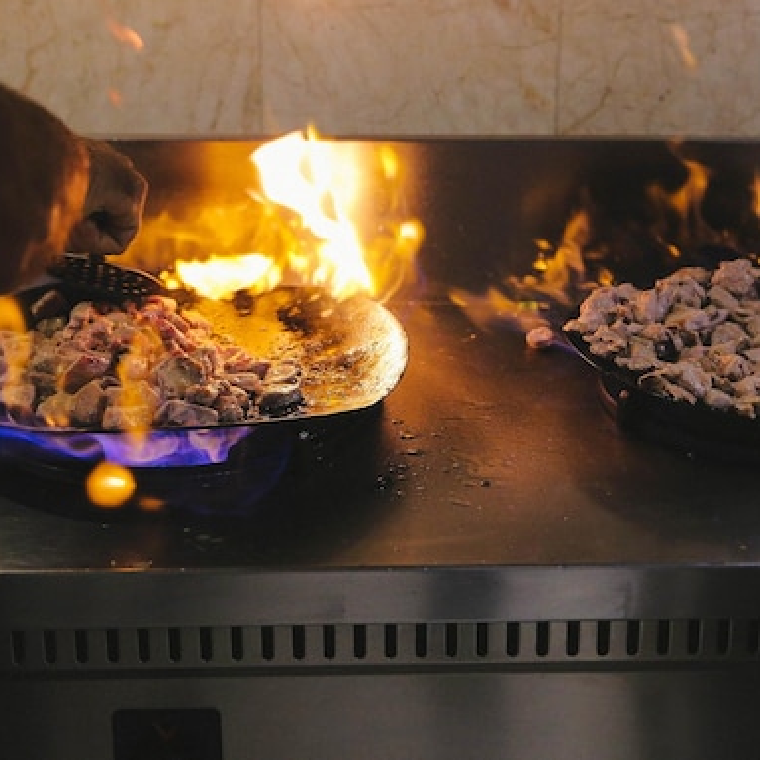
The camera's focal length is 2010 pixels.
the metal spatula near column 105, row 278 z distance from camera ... 1.58 meters
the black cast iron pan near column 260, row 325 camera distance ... 1.61 meters
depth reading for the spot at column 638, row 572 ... 1.28 meters
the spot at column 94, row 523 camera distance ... 1.32 meters
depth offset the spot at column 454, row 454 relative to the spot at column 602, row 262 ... -0.33 meters
